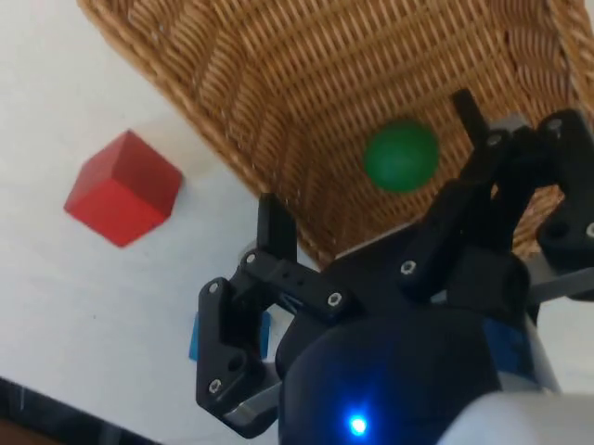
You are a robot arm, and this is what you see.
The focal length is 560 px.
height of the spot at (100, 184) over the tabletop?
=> Measured up from the tabletop, the spot at (100, 184) is at 4.9 centimeters.
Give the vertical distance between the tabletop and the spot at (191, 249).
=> Measured up from the tabletop, the spot at (191, 249) is at 0.0 centimeters.
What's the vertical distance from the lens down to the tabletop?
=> The camera is 30.8 centimeters above the tabletop.
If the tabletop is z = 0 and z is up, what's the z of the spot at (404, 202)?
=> Relative to the tabletop, the height of the spot at (404, 202) is 1.6 centimeters.
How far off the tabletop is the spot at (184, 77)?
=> Relative to the tabletop, the height of the spot at (184, 77) is 5.8 centimeters.
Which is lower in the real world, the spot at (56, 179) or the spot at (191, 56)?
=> Of the spot at (56, 179) and the spot at (191, 56), the spot at (56, 179) is lower.
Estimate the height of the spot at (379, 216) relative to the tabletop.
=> The spot at (379, 216) is 1.5 centimeters above the tabletop.
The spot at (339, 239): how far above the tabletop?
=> The spot at (339, 239) is 4.6 centimeters above the tabletop.
